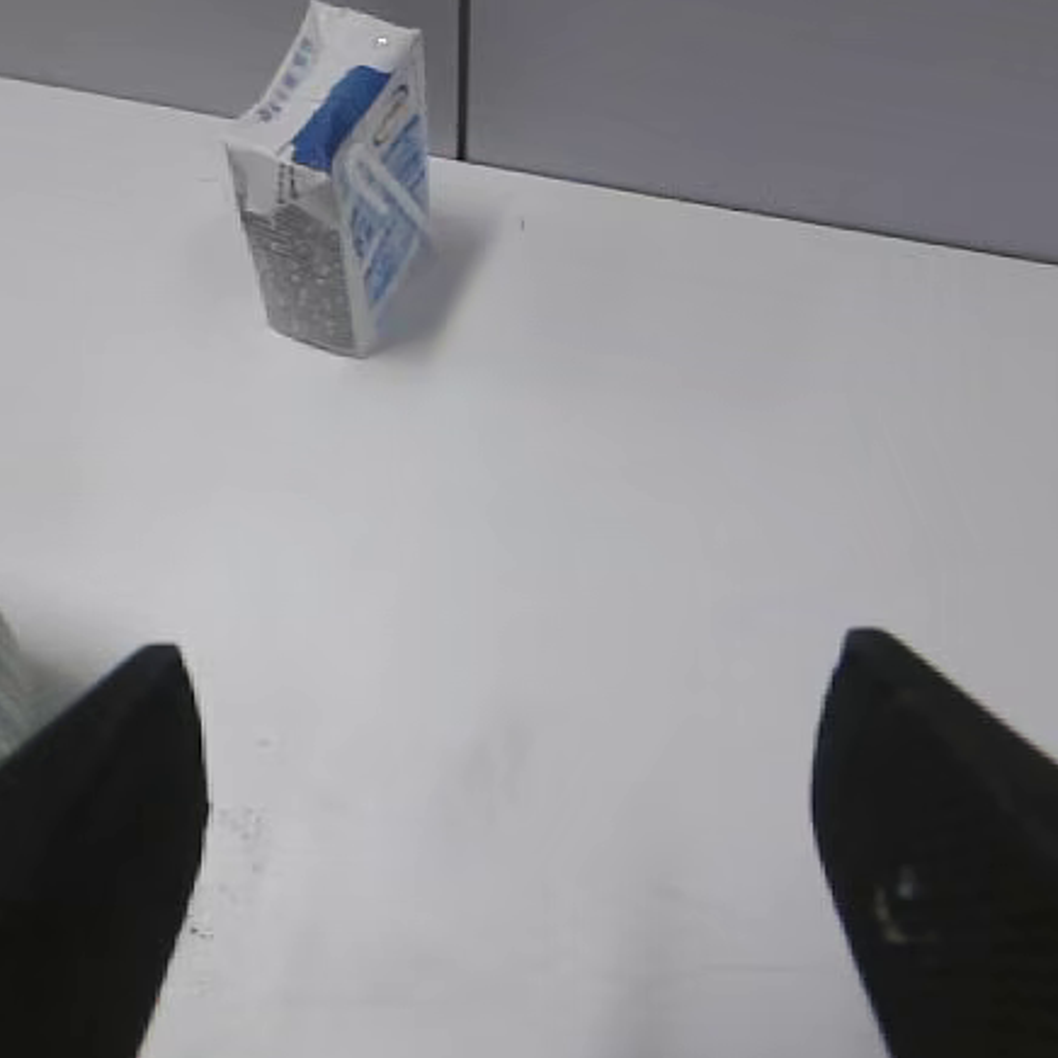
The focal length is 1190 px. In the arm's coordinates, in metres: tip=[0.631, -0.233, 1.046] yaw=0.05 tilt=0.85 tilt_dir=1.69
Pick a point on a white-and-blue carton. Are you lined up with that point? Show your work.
White-and-blue carton: at (338, 185)
Going straight down, the gripper lands at: (571, 927)
Gap right in the picture: about -0.060 m
Gap up in the picture: about 0.200 m
Picture right, in the arm's axes = (cos(yaw), sin(yaw)) = (cos(0.05), sin(0.05)) = (0.999, 0.050)
Picture up, in the arm's axes = (-sin(yaw), cos(yaw)) = (-0.050, 0.999)
Move = gap right * picture right + gap up * picture up = -0.060 * (0.999, 0.050) + 0.200 * (-0.050, 0.999) = (-0.070, 0.197) m
Target = tip + move = (0.631, -0.233) + (-0.070, 0.197) = (0.561, -0.036) m
Distance to move = sqrt((-0.070)^2 + 0.197^2) = 0.209 m
Lined up (within 0.02 m)? 0.209 >= 0.02, so no
